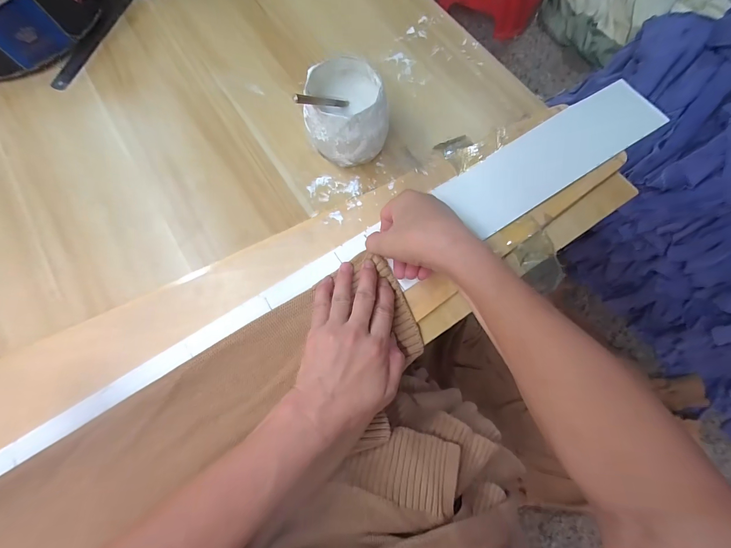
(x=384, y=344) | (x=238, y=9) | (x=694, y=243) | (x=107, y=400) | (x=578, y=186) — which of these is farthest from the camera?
(x=694, y=243)

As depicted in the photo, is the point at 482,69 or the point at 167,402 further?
the point at 482,69

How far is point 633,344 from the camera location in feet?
3.23

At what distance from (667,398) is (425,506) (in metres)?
0.97

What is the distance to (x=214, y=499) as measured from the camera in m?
0.22

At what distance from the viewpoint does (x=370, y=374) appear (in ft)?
0.93

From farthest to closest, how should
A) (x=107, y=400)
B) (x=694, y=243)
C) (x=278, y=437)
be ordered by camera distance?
(x=694, y=243)
(x=107, y=400)
(x=278, y=437)

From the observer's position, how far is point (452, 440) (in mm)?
353

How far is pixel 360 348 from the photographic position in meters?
0.29

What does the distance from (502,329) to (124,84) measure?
558 millimetres

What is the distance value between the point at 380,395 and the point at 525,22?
160.0 cm

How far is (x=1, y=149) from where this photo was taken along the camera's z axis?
42.5 cm

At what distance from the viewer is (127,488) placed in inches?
11.66

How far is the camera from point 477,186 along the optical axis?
0.37 m

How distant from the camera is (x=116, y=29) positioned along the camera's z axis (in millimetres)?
478

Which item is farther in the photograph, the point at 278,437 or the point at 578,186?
the point at 578,186

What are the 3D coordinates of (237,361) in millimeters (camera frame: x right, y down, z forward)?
(-121, 83, 318)

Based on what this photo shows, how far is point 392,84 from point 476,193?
18.5 centimetres

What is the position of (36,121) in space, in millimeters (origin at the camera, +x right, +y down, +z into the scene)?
(-430, -200, 438)

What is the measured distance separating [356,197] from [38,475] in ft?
1.28

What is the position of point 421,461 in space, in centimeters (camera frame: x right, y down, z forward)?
(5.6, 18.7, 33.4)

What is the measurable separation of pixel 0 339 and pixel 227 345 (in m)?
0.26

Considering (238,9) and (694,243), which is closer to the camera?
(238,9)
